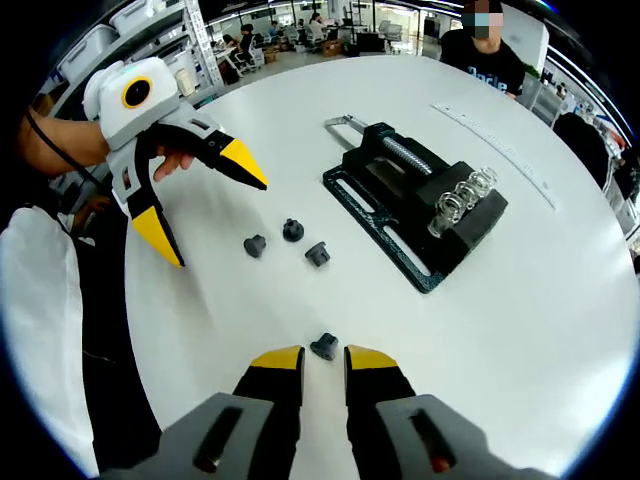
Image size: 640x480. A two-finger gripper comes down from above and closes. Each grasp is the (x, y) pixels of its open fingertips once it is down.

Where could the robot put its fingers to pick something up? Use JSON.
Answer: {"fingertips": [[290, 249], [296, 215]]}

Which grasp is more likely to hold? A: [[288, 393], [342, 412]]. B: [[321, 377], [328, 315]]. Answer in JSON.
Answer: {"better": "B", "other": "misses"}

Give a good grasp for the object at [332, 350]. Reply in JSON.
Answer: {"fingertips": [[305, 366], [347, 323]]}

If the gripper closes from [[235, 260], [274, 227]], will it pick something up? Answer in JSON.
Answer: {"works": true}

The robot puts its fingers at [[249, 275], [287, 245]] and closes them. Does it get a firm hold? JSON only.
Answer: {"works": false, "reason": "misses"}

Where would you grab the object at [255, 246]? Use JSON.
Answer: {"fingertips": [[238, 260], [274, 231]]}

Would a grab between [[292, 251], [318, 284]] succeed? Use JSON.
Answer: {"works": false, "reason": "slips"}

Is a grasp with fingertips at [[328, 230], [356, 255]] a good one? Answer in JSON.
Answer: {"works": false, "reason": "misses"}

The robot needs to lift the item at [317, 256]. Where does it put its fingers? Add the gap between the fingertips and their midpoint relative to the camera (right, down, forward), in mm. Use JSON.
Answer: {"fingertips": [[308, 242], [331, 276]], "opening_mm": 36, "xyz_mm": [-3, 8, 169]}

